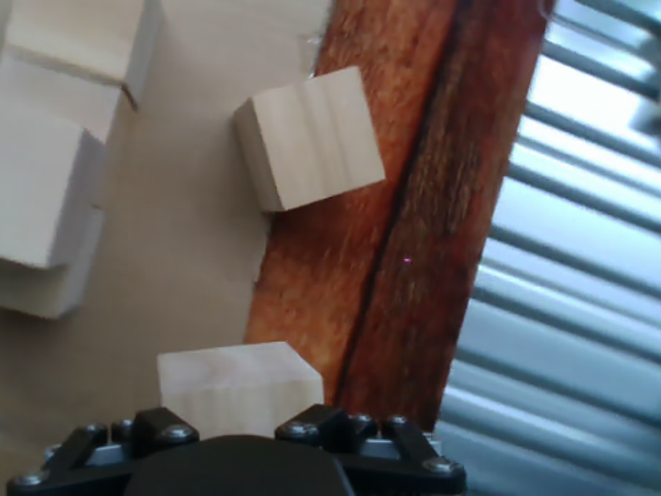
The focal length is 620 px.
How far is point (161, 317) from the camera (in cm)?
37.3
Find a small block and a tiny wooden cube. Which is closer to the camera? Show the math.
Small block: at (306, 132), depth ≈ 31.5 cm
Tiny wooden cube: at (3, 164), depth ≈ 24.8 cm
Depths: 24.8 < 31.5
Closer: tiny wooden cube
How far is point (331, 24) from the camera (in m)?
0.378
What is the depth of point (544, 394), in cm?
39.3
